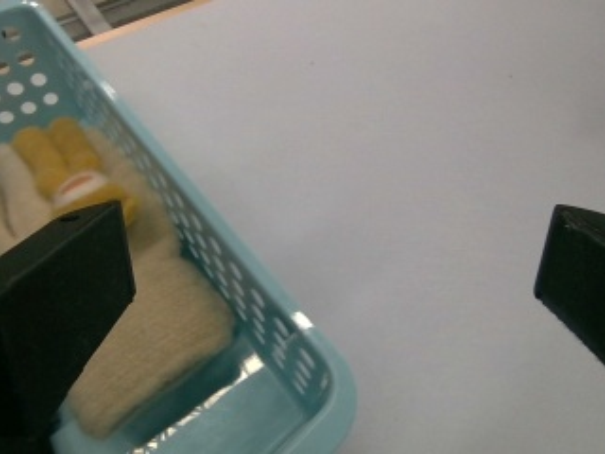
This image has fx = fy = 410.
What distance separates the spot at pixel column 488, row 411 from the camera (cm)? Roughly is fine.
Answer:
21 centimetres.
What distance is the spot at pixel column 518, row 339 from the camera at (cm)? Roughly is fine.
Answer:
It's roughly 23 centimetres from the lens.
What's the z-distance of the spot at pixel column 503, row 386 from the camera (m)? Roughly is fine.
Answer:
About 0.21 metres.
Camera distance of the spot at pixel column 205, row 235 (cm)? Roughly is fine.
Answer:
18 centimetres or so.
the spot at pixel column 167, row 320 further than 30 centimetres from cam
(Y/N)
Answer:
N.
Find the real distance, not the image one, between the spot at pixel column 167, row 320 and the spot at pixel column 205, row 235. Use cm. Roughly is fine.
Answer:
That's roughly 4 centimetres.
